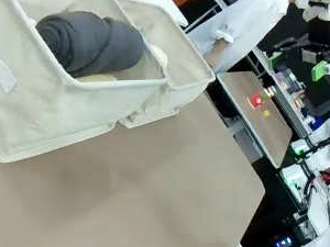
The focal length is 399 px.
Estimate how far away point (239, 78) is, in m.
2.268
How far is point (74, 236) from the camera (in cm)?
46.4
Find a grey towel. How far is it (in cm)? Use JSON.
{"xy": [91, 41], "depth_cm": 45.5}
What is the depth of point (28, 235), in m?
0.412
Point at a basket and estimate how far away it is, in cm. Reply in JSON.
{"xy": [14, 56], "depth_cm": 38.5}
